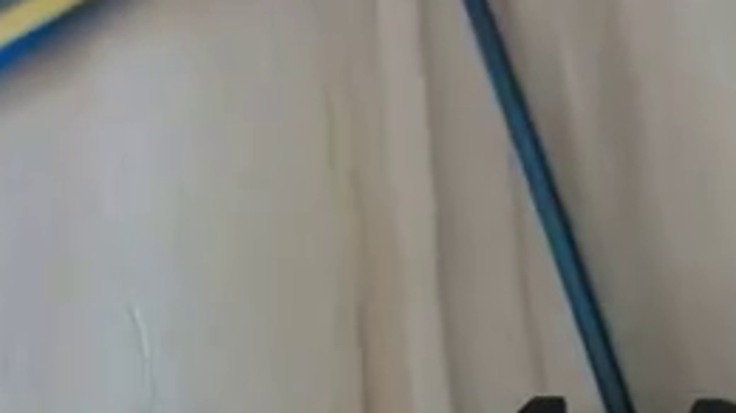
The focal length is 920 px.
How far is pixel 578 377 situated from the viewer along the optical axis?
4.37 inches

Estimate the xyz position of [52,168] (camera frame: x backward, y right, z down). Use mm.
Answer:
(-152, -47, -5)

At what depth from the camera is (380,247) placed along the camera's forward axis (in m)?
0.127

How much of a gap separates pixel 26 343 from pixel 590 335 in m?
0.082

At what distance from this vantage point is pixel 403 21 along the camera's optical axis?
13.6 cm

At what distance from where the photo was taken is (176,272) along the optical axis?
0.138 m

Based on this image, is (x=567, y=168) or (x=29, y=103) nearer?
(x=567, y=168)

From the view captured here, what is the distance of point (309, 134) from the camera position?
0.137 metres

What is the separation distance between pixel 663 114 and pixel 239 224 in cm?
6.2

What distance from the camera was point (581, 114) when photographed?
121 millimetres

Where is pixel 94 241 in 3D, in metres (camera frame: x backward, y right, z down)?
(-0.145, -0.039, 0.006)

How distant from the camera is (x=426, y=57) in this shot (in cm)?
13.3

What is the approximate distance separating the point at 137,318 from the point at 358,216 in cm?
3.5

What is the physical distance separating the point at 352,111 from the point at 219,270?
0.029 meters

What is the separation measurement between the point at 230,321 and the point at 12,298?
0.117 ft

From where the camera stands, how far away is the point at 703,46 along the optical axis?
116 millimetres

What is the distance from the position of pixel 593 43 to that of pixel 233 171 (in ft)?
0.180

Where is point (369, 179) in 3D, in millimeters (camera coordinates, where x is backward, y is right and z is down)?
(-131, 1, -4)

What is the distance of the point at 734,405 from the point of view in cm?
9.5

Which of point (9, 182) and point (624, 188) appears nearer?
point (624, 188)
